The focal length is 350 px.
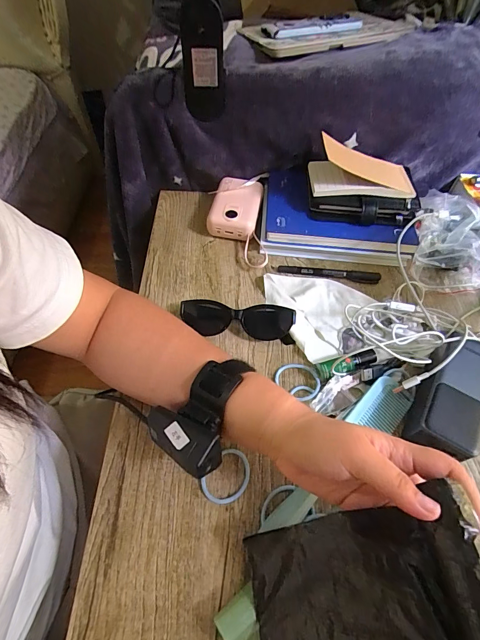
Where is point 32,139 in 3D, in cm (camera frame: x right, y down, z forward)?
(-88.4, -77.1, 149.1)

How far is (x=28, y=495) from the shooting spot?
0.267m

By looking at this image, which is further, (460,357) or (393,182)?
(393,182)

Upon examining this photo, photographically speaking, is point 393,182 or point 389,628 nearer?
point 389,628

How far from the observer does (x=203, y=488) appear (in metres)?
0.329

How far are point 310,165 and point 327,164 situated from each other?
0.085 ft

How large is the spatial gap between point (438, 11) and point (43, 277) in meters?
0.861

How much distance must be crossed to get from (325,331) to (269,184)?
25.8 centimetres

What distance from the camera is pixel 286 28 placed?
0.582 m

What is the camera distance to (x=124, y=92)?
0.457 meters

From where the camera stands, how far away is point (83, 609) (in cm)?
27.7

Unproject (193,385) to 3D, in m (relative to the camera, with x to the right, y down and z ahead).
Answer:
(-0.040, 0.057, 0.306)

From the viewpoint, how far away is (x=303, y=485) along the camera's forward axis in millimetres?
286

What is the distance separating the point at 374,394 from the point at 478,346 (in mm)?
119

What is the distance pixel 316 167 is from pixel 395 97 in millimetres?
130

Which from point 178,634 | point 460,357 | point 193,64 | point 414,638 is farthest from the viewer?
point 193,64

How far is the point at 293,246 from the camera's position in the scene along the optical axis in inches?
19.40

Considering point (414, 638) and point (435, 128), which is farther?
point (435, 128)

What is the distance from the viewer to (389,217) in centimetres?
48.4

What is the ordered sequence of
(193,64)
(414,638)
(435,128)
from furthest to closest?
(435,128), (193,64), (414,638)

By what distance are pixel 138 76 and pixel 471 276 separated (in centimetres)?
51.7

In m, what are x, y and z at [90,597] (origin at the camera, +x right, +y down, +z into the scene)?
(-0.121, 0.223, 0.281)

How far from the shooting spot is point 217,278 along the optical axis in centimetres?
47.4
